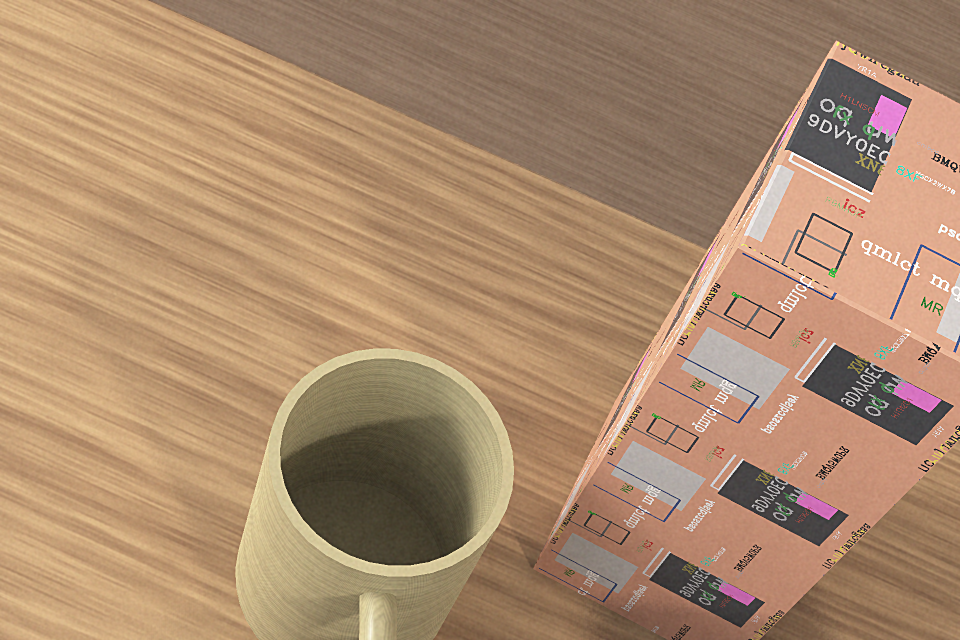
If you stretched a string from the point at column 801, row 442 straight to the point at column 350, row 362, how long would it be? Roughly is fine. 0.12 meters
Compare the depth of the point at column 350, row 362 and the point at column 8, row 66; which is closer to the camera? the point at column 350, row 362
How far are the point at column 306, row 537 and the point at column 479, row 433 from each other? Roughly is fine. 0.06 meters
